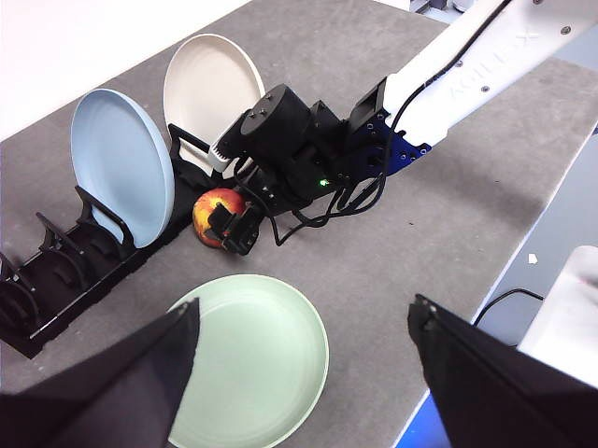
distance gripper fingertips→the green plate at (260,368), in millimeters?

364 mm in a straight line.

I want to know the distance between the gripper fingertips and the apple. Give it in millimeters.

Roughly 439 mm.

